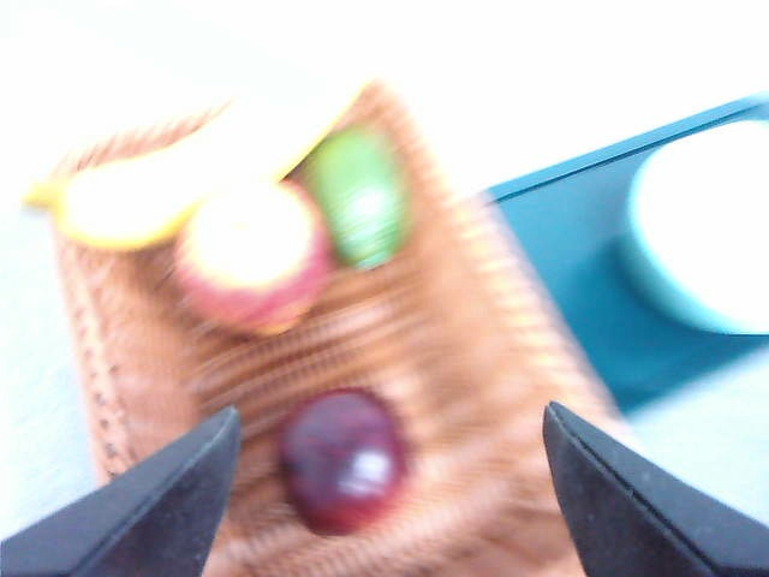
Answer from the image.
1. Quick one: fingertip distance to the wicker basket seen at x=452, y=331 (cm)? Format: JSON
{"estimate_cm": 17.4}
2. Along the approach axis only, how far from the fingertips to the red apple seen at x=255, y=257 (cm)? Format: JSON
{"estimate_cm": 13.2}
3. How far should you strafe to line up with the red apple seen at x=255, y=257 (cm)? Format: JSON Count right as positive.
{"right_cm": -6.4}
